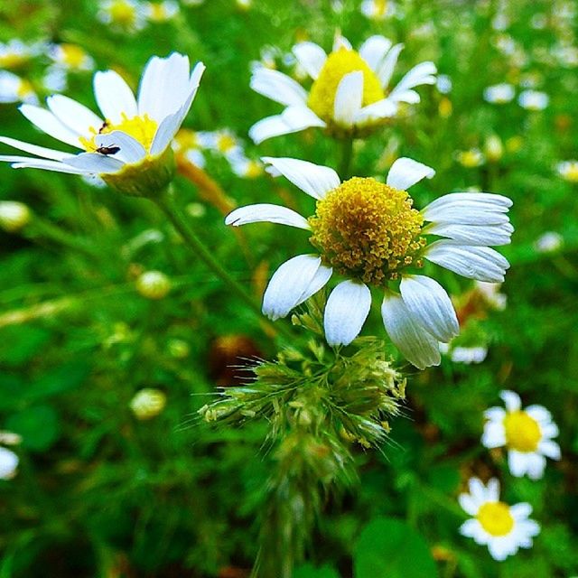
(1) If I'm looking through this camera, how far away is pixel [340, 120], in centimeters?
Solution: 9.8 centimeters
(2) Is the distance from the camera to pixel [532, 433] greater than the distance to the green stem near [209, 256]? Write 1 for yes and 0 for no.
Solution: 1
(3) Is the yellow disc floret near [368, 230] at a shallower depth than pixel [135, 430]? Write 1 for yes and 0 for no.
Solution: 1
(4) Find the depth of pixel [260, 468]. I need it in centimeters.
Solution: 11.4 centimeters
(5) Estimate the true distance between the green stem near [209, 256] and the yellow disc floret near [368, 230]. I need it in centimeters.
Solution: 1.7 centimeters
